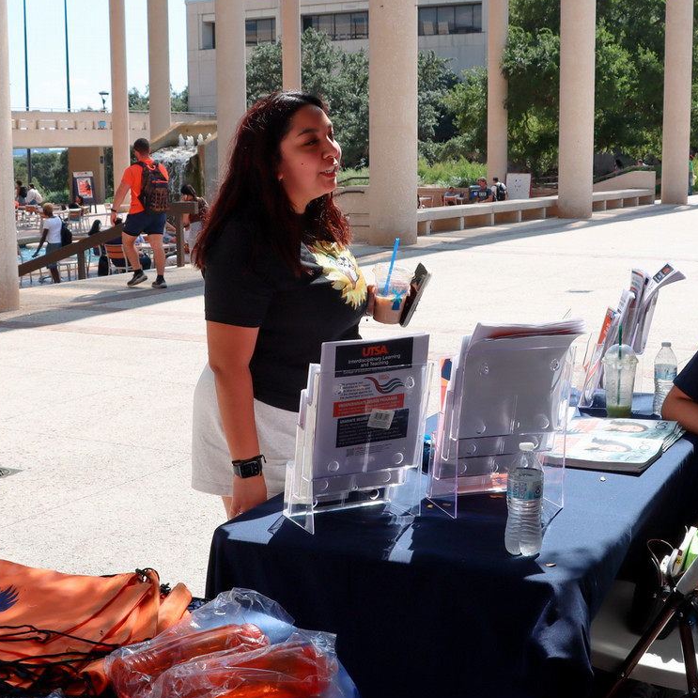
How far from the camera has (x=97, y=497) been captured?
18.0 ft

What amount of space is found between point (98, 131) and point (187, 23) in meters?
24.9

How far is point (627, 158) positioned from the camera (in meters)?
54.6

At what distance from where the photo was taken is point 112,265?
68.0 feet

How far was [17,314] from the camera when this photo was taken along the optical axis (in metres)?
11.7

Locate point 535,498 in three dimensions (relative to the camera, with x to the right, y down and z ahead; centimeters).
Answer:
(43, 35, 257)

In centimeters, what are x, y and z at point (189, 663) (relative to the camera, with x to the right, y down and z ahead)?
(-30, 58, 204)

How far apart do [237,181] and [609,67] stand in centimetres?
3829

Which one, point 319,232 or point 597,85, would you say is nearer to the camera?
point 319,232

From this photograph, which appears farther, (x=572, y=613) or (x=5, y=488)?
(x=5, y=488)

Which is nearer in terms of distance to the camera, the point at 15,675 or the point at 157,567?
the point at 15,675

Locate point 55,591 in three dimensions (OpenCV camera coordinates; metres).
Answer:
(-0.66, 0.55, 2.51)

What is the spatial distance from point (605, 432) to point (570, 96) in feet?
74.4

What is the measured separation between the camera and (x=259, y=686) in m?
1.98

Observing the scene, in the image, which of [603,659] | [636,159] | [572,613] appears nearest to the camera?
[572,613]

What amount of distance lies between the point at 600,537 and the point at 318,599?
27.8 inches

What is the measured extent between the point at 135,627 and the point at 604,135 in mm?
42138

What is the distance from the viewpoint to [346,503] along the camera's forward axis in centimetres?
288

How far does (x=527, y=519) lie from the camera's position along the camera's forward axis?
2567 mm

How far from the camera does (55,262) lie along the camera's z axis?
16.9 metres

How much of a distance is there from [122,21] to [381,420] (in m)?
39.2

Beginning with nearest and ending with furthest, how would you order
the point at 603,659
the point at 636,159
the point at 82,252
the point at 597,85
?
the point at 603,659
the point at 82,252
the point at 597,85
the point at 636,159

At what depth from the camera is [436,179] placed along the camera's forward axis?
40962mm
